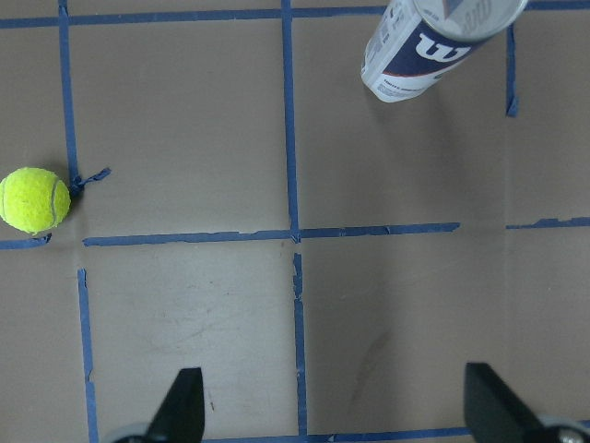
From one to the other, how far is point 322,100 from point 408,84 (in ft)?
0.37

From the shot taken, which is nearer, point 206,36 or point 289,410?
point 206,36

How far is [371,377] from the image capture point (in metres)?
0.49

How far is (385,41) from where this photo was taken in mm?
340

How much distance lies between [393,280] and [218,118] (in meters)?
0.27

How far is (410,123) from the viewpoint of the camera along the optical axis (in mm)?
471

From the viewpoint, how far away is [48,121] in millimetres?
463

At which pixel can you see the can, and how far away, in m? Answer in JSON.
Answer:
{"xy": [419, 55], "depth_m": 0.315}

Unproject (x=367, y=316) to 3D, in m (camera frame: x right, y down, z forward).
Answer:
(0.078, 0.109, 0.486)

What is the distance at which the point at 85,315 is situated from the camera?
48.0cm

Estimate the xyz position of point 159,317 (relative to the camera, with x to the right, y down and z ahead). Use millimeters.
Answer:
(-157, 110, 482)

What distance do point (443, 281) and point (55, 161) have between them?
45.2 centimetres

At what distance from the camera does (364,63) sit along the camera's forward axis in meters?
0.43

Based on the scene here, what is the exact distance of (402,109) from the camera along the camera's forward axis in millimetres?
471

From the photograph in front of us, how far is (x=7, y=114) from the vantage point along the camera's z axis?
461mm

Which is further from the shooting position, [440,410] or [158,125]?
[440,410]

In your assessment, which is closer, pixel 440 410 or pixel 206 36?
pixel 206 36

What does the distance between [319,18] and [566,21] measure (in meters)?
0.27
